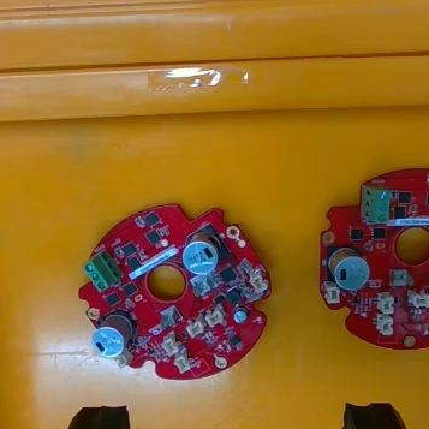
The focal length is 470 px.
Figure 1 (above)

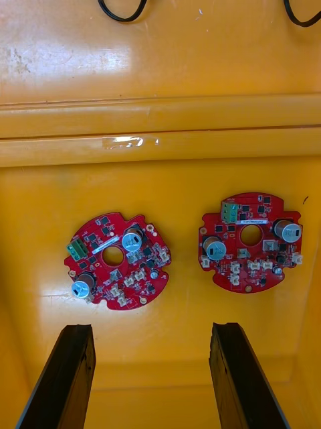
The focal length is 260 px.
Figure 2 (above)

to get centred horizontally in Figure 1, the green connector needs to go right.
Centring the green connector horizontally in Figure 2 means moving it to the right.
